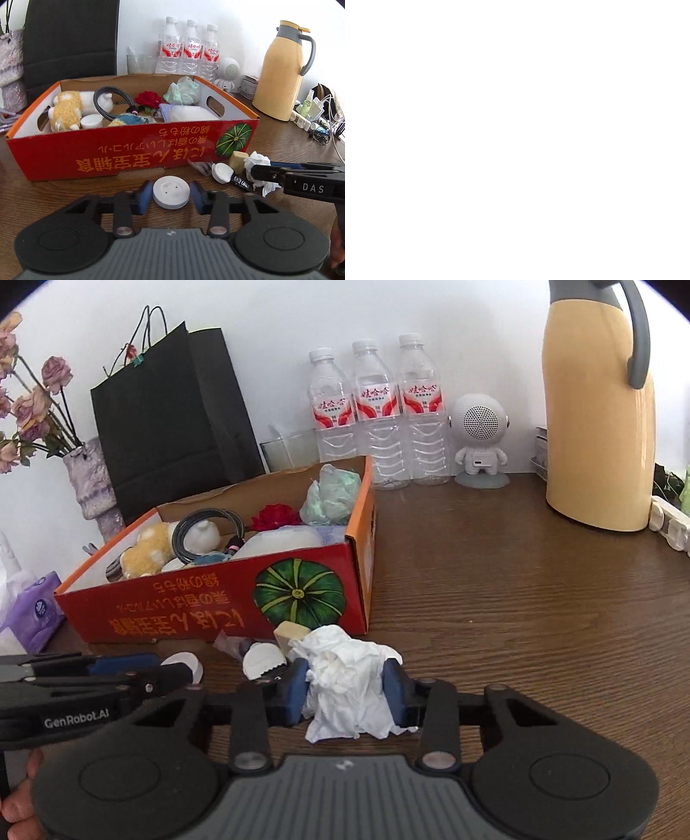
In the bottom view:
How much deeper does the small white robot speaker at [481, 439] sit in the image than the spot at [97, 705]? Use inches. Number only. 10
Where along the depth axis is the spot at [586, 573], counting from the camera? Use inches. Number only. 8
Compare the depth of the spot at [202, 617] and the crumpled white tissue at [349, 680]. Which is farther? spot at [202, 617]
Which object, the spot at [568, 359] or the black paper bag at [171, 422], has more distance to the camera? black paper bag at [171, 422]
